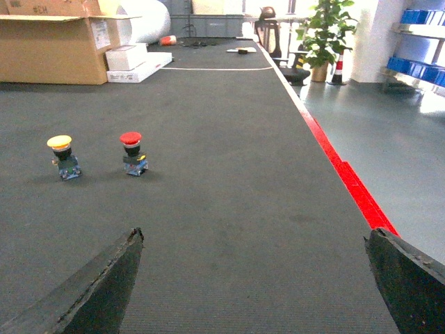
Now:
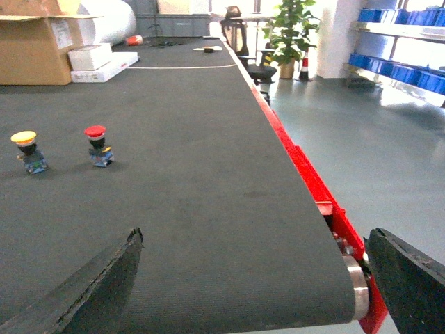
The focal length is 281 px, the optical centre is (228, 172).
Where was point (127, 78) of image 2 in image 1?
[161, 79]
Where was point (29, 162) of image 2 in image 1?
[63, 167]
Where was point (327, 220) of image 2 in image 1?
hidden
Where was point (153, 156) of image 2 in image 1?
[188, 166]
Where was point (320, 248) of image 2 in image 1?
hidden
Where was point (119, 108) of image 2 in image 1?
[153, 110]
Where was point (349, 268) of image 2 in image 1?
hidden
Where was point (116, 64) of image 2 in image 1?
[151, 64]
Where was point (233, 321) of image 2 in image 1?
out of view
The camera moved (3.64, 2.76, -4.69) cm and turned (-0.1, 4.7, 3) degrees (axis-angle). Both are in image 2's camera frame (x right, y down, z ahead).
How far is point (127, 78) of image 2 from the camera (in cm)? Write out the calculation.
Same point in image 1: (161, 79)
Lens distortion: small
With the camera's turn undone = (161, 79) rotated by (0.1, -4.7, -3) degrees = (131, 81)
Shift in x = 131 - 127 = 4 px, too small to triangulate
Depth ~ 127.2 cm
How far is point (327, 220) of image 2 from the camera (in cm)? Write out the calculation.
Same point in image 1: hidden, so can't triangulate
Depth ~ 48.3 cm
